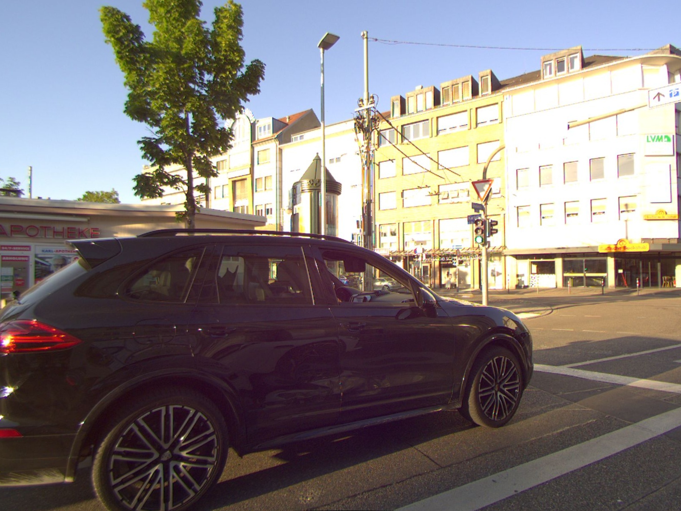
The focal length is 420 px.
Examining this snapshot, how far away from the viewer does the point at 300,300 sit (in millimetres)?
2985

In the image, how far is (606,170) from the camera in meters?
31.5

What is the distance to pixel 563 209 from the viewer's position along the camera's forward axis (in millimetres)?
33321

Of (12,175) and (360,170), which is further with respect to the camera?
(12,175)

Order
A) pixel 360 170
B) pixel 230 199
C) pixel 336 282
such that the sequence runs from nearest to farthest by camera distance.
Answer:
pixel 336 282, pixel 360 170, pixel 230 199

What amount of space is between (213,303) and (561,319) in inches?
464

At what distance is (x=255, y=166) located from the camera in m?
53.3

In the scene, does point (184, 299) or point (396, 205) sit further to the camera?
point (396, 205)

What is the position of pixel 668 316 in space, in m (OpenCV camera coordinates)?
(9.48, 1.68, 11.96)

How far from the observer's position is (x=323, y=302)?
3473 millimetres

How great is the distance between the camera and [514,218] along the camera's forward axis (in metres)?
35.3

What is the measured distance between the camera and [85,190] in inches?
3051

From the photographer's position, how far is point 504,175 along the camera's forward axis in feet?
118

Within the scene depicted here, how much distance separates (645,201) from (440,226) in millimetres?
15801

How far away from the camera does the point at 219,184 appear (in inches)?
2268

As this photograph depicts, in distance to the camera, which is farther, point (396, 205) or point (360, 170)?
point (396, 205)

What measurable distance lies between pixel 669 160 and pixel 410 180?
20389 millimetres

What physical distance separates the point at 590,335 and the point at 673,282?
2973cm

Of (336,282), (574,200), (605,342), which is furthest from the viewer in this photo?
(574,200)

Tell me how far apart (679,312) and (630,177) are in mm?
22172

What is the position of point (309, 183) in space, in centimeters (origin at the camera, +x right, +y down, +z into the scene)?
(-102, -229, 1396)

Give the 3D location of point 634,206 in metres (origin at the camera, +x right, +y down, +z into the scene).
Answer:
(21.56, -3.47, 30.43)

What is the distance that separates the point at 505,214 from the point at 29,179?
41782 millimetres
